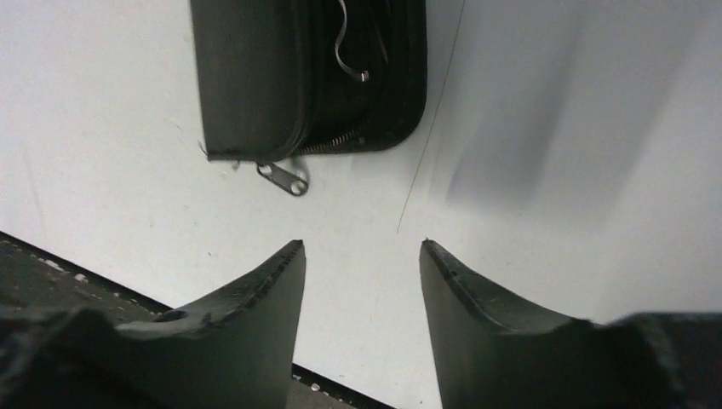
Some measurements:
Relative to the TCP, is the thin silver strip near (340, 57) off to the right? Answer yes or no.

no

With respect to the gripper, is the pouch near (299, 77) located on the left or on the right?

left

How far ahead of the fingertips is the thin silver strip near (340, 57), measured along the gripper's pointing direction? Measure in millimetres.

71

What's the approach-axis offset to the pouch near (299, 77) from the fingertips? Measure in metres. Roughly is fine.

0.04

